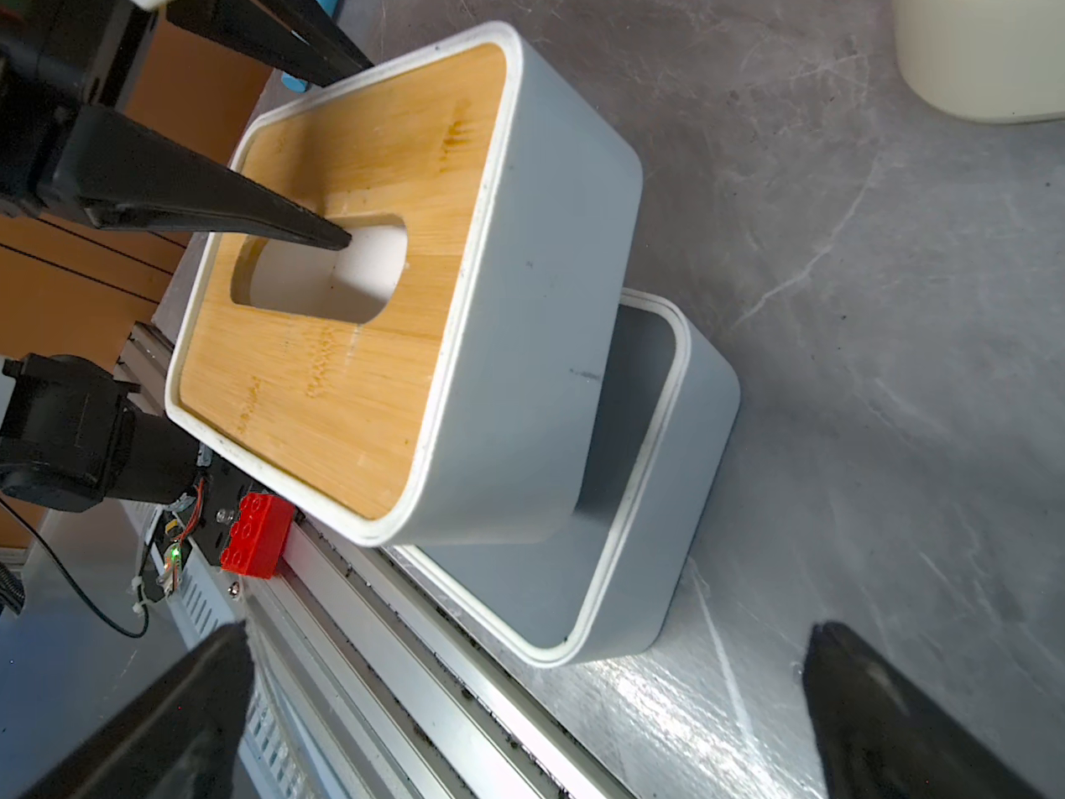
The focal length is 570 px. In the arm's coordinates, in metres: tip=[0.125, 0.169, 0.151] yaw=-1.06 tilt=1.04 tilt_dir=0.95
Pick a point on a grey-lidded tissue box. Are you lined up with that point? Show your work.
Grey-lidded tissue box: pixel (648, 468)
Going straight down, the gripper lands at: (770, 634)
Offset right in the picture ≈ -0.016 m
Offset up in the picture ≈ 0.047 m
Picture right, in the arm's axes = (cos(yaw), sin(yaw)) = (cos(-1.06), sin(-1.06)) = (0.489, -0.872)
Picture up, in the arm's axes = (-sin(yaw), cos(yaw)) = (0.872, 0.489)
Move = offset right × picture right + offset up × picture up = -0.016 × (0.489, -0.872) + 0.047 × (0.872, 0.489) = (0.033, 0.037) m
New position = tip + move = (0.125, 0.169) + (0.033, 0.037) = (0.158, 0.206) m
Length of the move = √(0.033² + 0.037²) = 0.050 m
Lined up (within 0.02 m)? 0.050 ≥ 0.02, so no
